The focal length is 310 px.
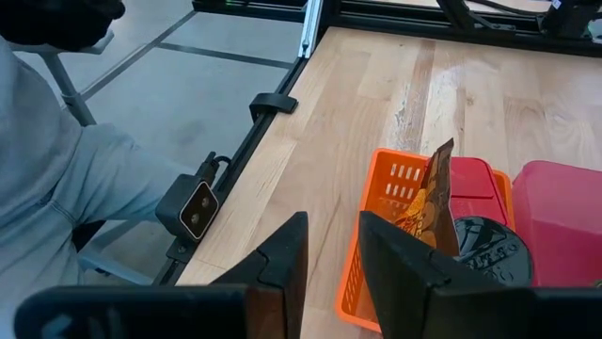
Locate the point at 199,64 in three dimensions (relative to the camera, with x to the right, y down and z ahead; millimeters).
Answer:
(-709, -728, 2057)

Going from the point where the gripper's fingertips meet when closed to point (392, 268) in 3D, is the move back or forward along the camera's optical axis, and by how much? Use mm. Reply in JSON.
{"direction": "back", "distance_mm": 35}

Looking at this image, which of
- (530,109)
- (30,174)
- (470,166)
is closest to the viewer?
(470,166)

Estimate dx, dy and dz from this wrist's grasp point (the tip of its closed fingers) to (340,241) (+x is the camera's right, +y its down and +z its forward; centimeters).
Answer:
(2.4, 4.7, 17.5)

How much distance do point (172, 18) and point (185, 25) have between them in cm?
22.2

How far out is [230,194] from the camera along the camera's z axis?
32.3 cm

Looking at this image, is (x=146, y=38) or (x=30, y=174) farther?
(x=146, y=38)

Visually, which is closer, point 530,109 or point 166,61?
point 530,109

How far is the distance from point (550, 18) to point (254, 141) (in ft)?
1.55

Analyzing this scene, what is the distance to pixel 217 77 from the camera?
6.391 ft

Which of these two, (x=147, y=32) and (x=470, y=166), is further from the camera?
(x=147, y=32)

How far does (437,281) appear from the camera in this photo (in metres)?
0.06

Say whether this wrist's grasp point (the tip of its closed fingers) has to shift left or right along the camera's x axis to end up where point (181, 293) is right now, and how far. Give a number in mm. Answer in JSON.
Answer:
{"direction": "left", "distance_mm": 24}

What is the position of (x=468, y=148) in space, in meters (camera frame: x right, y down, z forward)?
(0.191, -0.027, 0.348)

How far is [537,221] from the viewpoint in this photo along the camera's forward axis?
0.28m

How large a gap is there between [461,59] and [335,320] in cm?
41.8

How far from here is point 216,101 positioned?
1790mm

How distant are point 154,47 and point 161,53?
0.365 feet

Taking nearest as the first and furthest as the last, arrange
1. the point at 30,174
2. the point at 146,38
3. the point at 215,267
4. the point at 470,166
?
the point at 470,166 < the point at 215,267 < the point at 30,174 < the point at 146,38

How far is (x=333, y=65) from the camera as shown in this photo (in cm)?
46.2

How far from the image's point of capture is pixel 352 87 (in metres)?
0.43

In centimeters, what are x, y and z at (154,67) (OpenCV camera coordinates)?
(-102.6, -71.5, 206.9)

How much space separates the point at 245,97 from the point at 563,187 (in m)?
1.70

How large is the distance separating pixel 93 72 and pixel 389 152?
97.04 inches

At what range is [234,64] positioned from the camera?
203.5 cm

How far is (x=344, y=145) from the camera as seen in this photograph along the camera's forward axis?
1.179 feet

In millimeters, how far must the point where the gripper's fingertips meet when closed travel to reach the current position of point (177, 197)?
193
